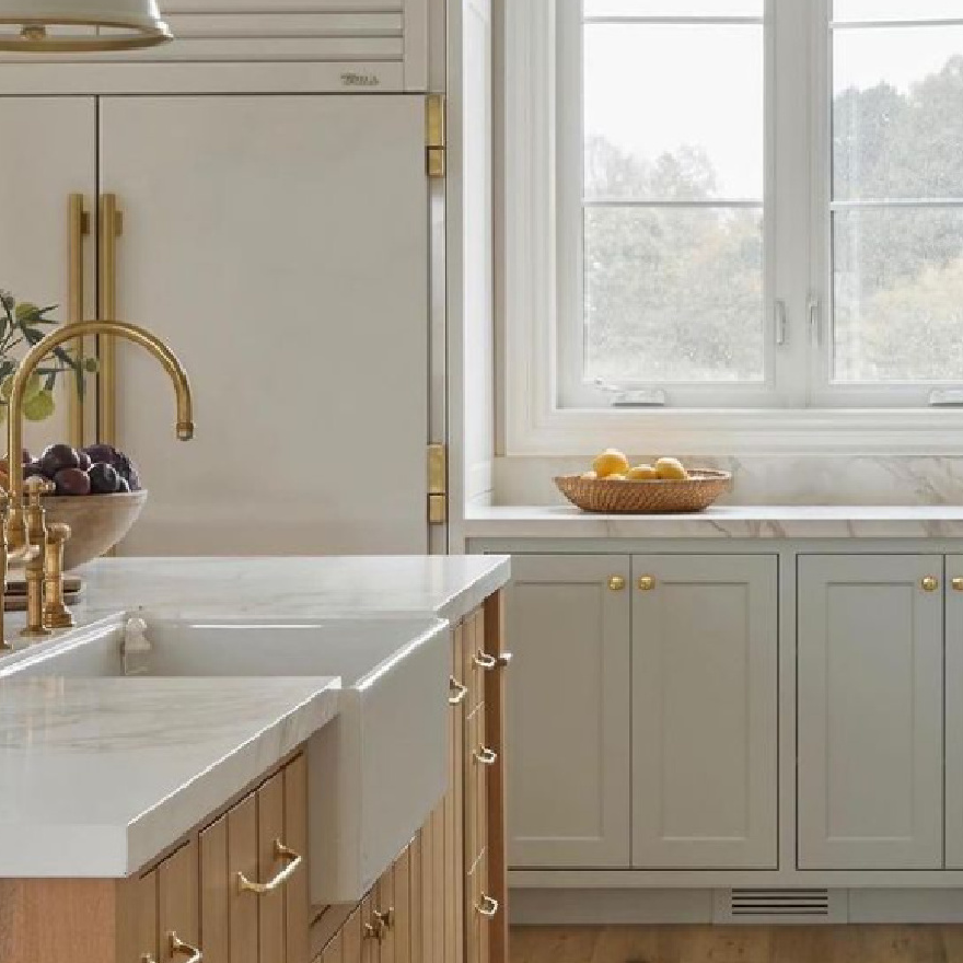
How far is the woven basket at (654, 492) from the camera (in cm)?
454.7
